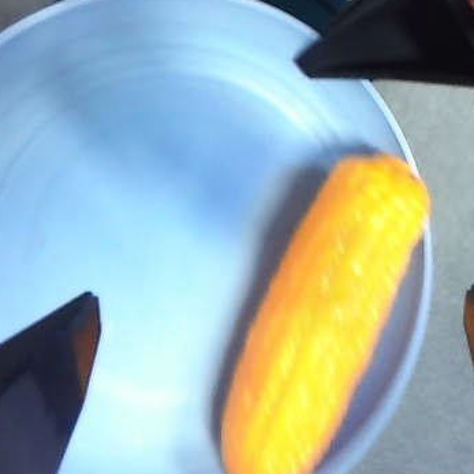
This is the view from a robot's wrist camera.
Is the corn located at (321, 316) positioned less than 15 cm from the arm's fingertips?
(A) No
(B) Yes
(B)
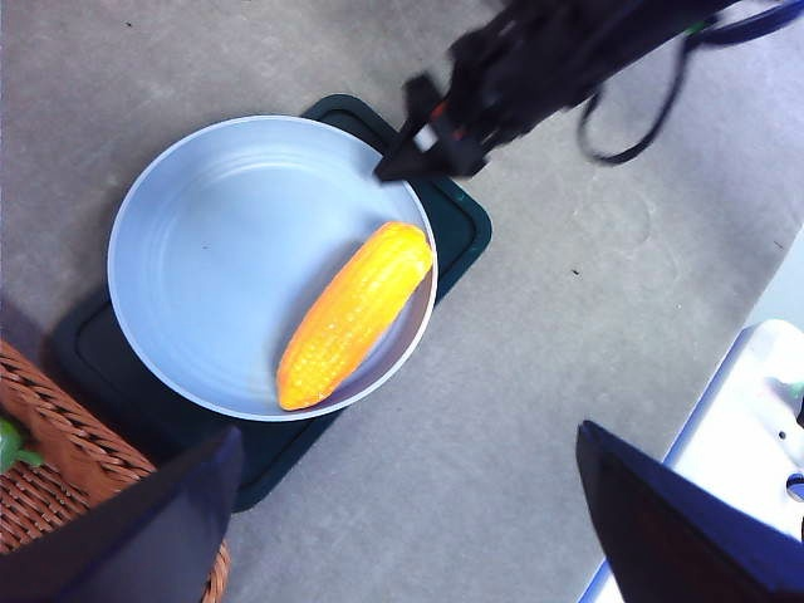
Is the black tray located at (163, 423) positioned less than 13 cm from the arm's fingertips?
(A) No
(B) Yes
(A)
